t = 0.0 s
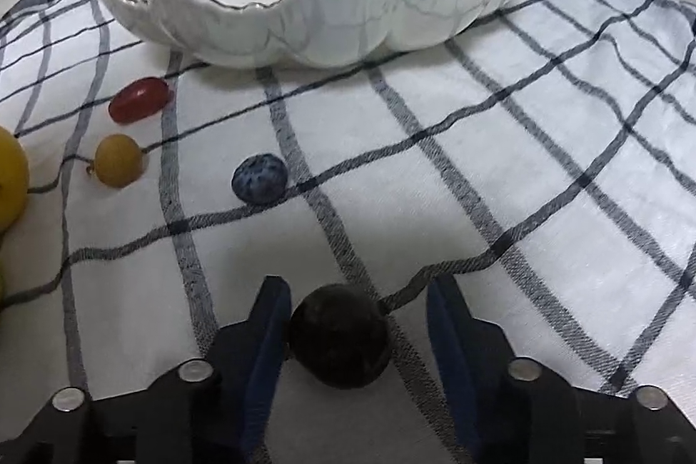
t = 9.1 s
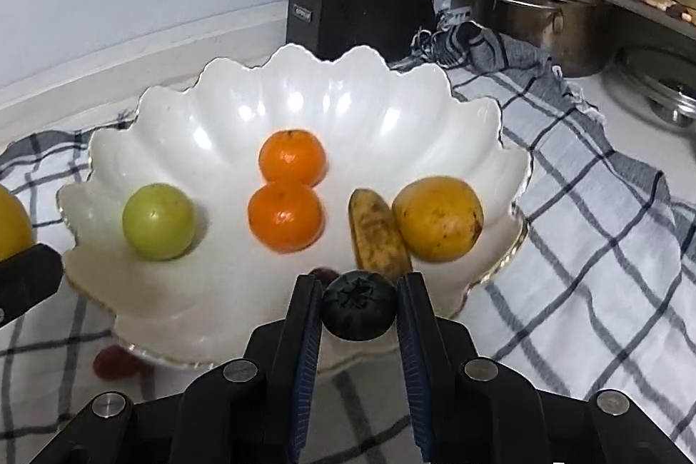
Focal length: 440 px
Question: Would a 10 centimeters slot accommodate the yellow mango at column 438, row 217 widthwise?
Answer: yes

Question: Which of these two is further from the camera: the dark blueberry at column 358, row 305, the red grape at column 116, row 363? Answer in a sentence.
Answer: The red grape is more distant.

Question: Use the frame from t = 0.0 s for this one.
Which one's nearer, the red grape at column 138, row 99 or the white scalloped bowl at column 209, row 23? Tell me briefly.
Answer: the white scalloped bowl

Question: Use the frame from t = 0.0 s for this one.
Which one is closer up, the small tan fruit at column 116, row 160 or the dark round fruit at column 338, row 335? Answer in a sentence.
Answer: The dark round fruit is nearer the lens.

